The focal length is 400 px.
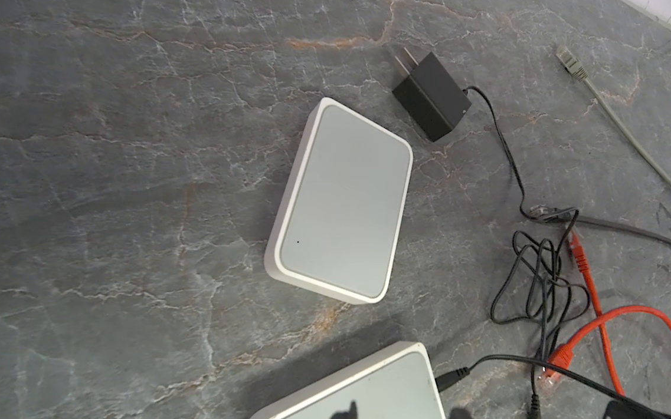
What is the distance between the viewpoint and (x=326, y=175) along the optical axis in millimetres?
233

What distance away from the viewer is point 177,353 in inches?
8.10

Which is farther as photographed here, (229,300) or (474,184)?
(474,184)

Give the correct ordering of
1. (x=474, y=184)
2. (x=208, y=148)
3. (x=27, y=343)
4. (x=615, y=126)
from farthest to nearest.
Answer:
(x=615, y=126)
(x=474, y=184)
(x=208, y=148)
(x=27, y=343)

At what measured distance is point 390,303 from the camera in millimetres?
257

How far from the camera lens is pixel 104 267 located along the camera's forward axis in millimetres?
203

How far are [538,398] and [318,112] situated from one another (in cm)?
25.0

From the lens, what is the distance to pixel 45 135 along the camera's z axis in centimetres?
20.6

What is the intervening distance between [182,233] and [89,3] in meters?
0.120

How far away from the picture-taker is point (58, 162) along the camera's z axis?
0.205 meters

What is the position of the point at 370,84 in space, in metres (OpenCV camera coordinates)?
(0.028, -0.085, 0.289)

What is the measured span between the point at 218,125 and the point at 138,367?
4.79 inches

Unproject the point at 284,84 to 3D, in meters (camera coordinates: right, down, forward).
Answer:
(-0.030, -0.075, 0.261)

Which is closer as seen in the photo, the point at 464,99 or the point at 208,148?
the point at 208,148

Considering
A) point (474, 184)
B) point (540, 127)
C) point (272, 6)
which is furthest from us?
point (540, 127)

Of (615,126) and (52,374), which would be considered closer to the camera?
(52,374)

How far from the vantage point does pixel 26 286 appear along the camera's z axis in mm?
191

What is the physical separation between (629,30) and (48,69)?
2.068 feet

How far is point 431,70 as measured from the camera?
0.282 metres

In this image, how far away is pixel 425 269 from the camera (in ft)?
0.899

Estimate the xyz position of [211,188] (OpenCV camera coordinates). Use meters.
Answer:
(-0.065, -0.011, 0.229)

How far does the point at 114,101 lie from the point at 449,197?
0.710 feet

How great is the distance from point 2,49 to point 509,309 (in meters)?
0.332
